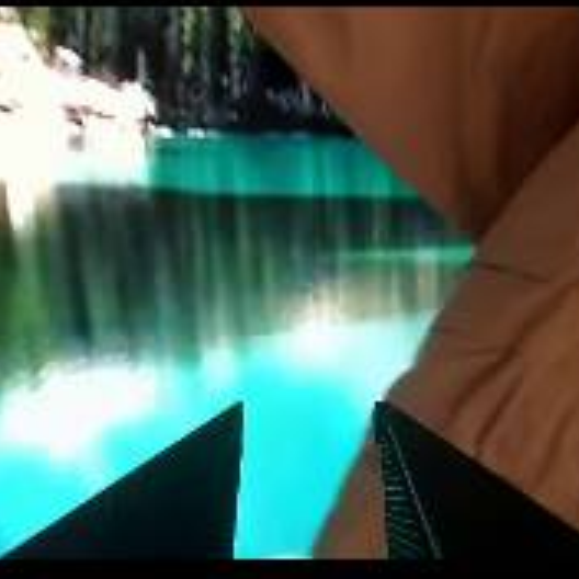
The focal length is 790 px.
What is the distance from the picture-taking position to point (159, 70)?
27.1 cm

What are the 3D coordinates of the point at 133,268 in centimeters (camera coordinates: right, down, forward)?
(-5.3, -0.7, 27.0)

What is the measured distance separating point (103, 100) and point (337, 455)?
0.503 feet

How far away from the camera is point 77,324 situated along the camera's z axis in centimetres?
26.3

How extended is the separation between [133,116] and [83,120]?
16 mm

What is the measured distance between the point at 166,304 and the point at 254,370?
0.041 meters

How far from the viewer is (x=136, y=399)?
271mm

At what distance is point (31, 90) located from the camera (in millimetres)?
256

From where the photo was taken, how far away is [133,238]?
0.884ft

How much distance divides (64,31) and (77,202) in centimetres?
5.6

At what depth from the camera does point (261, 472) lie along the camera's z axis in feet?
0.944

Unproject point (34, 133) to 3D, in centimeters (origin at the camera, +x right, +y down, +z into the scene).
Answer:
(-8.3, -5.1, 25.7)

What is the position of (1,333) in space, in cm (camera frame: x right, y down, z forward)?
(-9.3, 1.4, 25.4)

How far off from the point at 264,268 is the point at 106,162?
66 millimetres

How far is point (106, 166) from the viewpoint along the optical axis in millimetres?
266

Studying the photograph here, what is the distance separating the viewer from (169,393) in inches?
10.82

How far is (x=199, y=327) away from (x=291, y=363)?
0.038 meters

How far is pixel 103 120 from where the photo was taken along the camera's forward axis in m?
0.265
